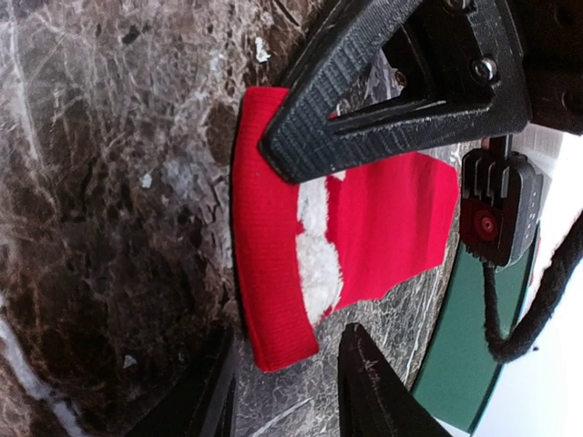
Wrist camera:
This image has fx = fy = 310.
If I'm looking through this camera, how far away is the spot at [347, 266] in cm? A rough figure will do.

13

Camera-to-spot at [166, 155] range in cm? A rough figure will do.

7

Could you figure out which of the spot at [493, 225] and the spot at [271, 316] is farther away?

spot at [493, 225]

Could you figure out which of the spot at [376, 341] and the spot at [384, 89] is farther away?

spot at [376, 341]

Checking: how far is the spot at [200, 228] from my camera right now in cm? A rough figure will do.

8

